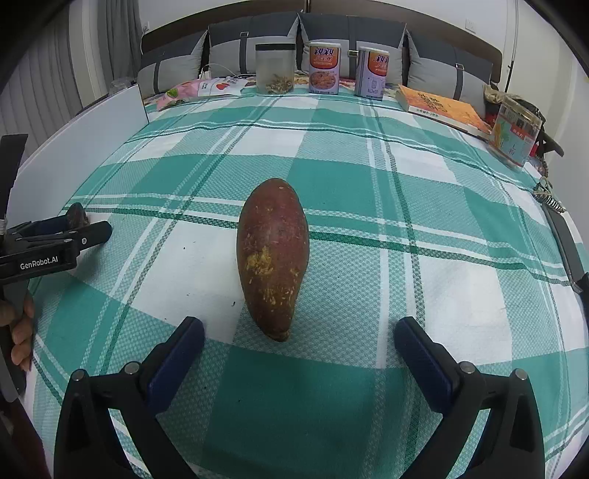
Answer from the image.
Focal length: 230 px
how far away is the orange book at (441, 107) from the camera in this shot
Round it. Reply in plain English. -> The orange book at (441, 107) lies at roughly 33 centimetres from the camera.
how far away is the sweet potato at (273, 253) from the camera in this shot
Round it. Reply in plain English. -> The sweet potato at (273, 253) lies at roughly 10 centimetres from the camera.
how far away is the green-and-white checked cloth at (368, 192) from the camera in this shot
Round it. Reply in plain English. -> The green-and-white checked cloth at (368, 192) lies at roughly 18 centimetres from the camera.
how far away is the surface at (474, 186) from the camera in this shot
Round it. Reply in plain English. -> The surface at (474, 186) lies at roughly 19 centimetres from the camera.
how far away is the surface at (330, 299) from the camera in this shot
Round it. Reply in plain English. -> The surface at (330, 299) lies at roughly 12 centimetres from the camera.
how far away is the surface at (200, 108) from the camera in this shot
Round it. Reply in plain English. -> The surface at (200, 108) lies at roughly 36 centimetres from the camera.
